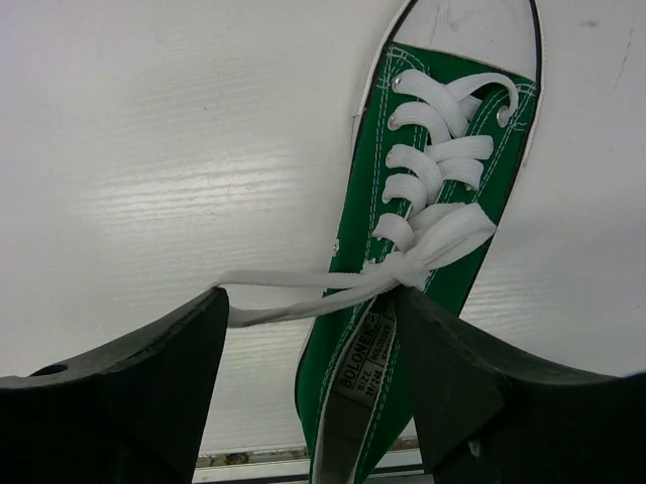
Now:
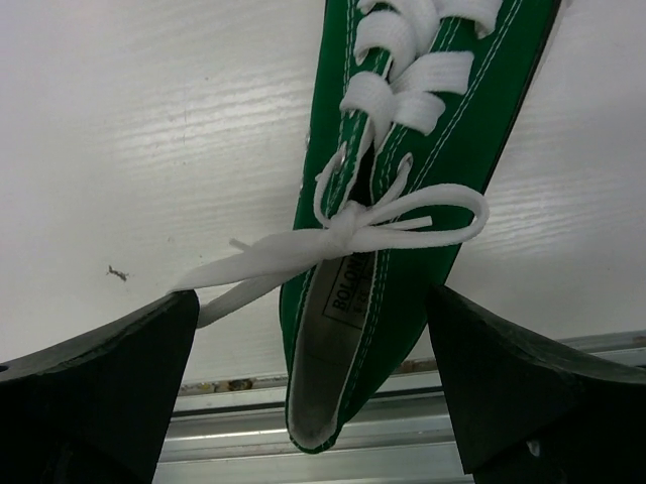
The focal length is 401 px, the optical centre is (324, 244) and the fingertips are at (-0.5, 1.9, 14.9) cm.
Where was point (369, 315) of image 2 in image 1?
[381, 392]
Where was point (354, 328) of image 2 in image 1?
[359, 405]
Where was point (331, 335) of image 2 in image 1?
[337, 411]
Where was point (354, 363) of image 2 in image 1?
[367, 435]
